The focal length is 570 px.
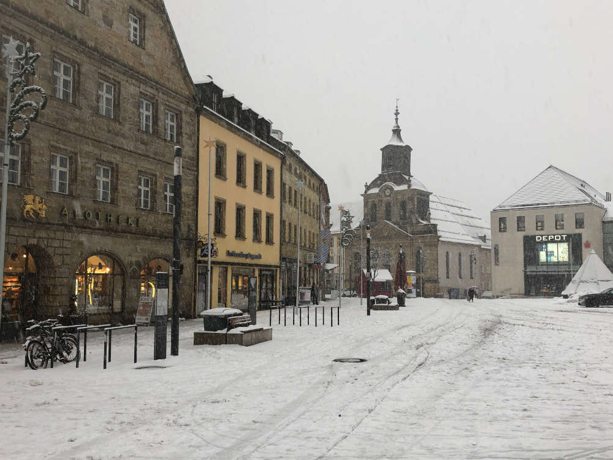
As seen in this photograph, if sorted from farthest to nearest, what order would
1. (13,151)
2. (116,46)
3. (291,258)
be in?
1. (291,258)
2. (116,46)
3. (13,151)

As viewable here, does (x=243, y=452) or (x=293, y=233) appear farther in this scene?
(x=293, y=233)

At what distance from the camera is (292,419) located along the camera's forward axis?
24.8 feet

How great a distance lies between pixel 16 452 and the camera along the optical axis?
6.20 meters

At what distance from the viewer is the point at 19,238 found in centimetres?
1837

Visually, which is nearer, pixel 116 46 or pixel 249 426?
pixel 249 426

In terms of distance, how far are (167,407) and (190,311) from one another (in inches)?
754

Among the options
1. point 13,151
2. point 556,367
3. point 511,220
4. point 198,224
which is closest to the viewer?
point 556,367

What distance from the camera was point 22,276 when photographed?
19.7 meters

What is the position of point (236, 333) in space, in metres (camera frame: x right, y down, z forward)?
(-1.85, 2.77, 15.34)

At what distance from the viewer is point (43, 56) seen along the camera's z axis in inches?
782

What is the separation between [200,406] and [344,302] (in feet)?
147

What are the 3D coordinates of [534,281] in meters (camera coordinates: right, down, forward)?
(27.18, 6.10, 67.28)

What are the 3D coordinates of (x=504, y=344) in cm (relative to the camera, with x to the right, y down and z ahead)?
(566, 326, 1616)

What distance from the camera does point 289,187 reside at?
138 ft

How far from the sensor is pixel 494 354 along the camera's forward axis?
45.4ft

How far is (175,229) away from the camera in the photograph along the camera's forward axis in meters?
13.8

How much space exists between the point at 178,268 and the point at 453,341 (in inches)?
334

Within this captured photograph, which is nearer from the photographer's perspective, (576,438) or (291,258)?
(576,438)

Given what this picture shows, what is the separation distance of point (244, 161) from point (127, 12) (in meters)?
11.7

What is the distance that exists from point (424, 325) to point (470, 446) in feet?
56.8

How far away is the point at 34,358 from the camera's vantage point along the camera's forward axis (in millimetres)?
11769

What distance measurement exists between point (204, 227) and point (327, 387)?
795 inches
